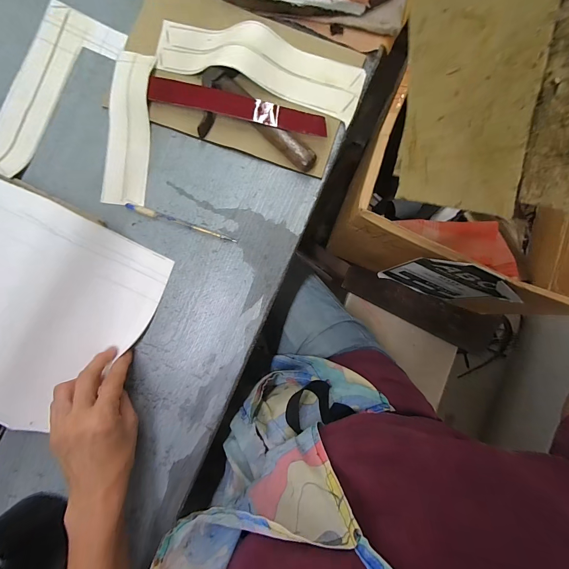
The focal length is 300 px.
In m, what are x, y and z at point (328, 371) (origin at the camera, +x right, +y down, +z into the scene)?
(0.062, 0.122, 0.425)

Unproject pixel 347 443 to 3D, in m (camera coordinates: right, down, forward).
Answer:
(0.054, 0.138, 0.262)

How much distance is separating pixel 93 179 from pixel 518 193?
0.460 m

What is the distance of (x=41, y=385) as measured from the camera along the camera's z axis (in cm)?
34.8

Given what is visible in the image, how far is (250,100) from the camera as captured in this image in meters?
0.382

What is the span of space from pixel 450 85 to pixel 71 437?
1.542 ft

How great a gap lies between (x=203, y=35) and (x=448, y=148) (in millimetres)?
346

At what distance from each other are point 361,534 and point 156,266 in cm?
33.5

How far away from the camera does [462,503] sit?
195 mm

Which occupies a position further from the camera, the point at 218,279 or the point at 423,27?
the point at 218,279

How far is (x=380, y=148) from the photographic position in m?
0.374

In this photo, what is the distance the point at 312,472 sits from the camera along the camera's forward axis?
24.7 centimetres

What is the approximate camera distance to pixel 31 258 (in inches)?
13.66

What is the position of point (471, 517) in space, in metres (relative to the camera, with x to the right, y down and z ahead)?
(0.116, 0.145, 0.188)

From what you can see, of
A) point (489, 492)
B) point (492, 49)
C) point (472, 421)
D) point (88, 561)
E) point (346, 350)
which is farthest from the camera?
point (472, 421)

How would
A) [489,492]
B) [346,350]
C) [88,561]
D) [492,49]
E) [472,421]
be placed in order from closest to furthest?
[489,492] < [492,49] < [88,561] < [346,350] < [472,421]

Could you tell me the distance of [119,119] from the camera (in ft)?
1.279

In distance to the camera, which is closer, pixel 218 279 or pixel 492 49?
pixel 492 49

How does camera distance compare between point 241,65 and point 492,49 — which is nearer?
point 492,49

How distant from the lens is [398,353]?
60.2 cm

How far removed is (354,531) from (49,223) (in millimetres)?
416

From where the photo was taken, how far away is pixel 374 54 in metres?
0.397

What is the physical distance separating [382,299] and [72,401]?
0.511 meters
